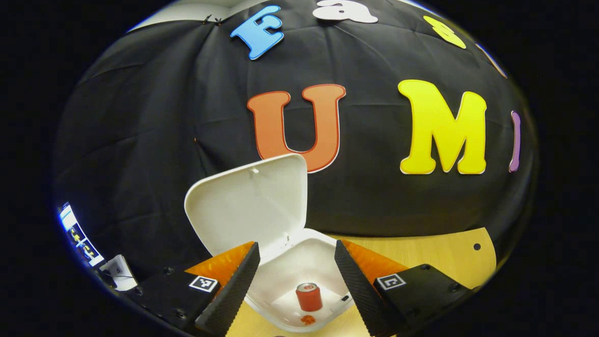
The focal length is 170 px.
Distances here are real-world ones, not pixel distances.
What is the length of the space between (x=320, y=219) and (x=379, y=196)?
222 mm

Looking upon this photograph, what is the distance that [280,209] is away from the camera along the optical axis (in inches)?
9.75

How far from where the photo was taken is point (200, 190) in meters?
0.14

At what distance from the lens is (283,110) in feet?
1.56

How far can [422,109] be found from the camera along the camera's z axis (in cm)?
31.6

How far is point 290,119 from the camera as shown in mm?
476

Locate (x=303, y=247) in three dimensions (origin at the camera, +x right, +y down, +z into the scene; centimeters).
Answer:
(0.7, 17.1, 27.9)

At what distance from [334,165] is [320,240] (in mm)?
259

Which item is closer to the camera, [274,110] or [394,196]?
[394,196]

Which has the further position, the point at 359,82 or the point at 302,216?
the point at 359,82

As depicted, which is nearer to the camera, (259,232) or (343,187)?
(259,232)

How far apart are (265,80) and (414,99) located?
0.47 m

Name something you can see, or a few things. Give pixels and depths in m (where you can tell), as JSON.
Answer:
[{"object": "white bin", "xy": [281, 260], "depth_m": 0.249}, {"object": "red pop can", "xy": [308, 298]}]

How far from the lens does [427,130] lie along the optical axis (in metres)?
0.33

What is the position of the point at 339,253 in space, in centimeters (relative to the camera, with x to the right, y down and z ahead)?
(3.7, 8.7, 12.6)

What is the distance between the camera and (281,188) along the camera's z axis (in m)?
0.24

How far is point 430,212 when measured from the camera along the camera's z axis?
1.290 feet

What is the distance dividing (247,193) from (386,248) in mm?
567
